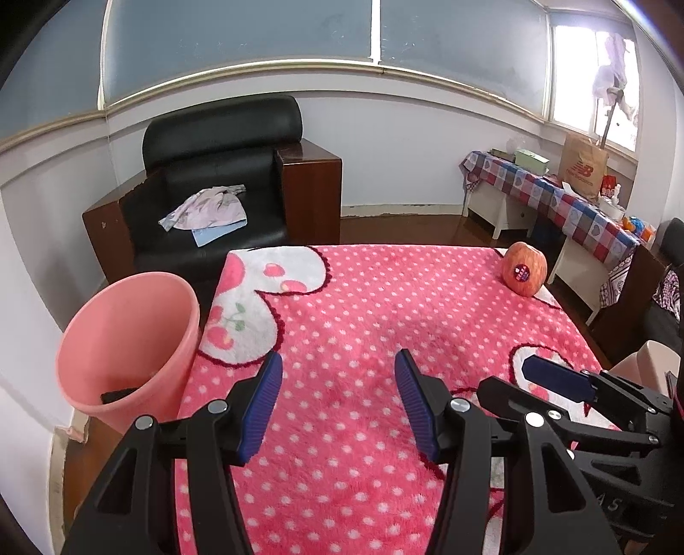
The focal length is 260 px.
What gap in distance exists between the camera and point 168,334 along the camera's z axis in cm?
32.4

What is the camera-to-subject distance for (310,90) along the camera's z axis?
1068 mm

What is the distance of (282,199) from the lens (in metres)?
0.765

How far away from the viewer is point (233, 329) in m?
0.277

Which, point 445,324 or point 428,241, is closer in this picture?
point 445,324

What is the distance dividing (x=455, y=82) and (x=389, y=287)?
5.339 feet

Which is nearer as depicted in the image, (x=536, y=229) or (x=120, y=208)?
(x=120, y=208)

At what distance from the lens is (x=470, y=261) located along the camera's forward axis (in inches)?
15.23

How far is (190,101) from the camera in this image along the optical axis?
0.920 metres

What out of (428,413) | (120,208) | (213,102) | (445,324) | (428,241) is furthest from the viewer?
(428,241)

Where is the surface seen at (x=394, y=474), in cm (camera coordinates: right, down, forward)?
(4.2, 14.3, 16.5)

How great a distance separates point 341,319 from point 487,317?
0.625ft

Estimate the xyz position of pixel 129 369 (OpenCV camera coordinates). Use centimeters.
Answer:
(-33.3, 12.6, 30.4)

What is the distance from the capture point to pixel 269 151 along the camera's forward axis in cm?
106.3

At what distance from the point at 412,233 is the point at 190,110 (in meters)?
1.442

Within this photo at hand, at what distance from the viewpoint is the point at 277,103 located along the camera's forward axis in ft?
3.323

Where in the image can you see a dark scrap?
(119, 394)

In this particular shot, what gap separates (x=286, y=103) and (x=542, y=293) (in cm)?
129.1
